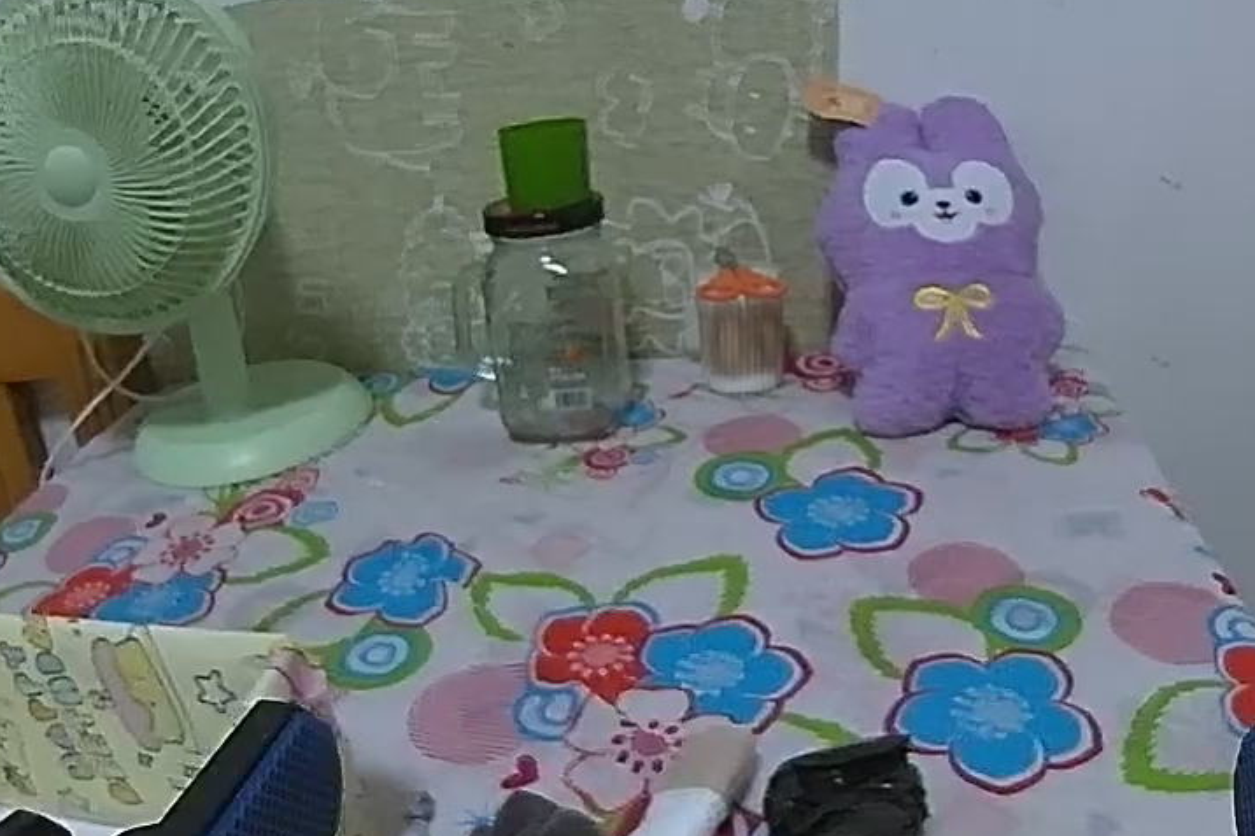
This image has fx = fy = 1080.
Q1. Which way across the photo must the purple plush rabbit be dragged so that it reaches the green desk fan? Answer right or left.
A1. left

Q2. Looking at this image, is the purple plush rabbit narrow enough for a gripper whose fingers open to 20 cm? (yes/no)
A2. yes

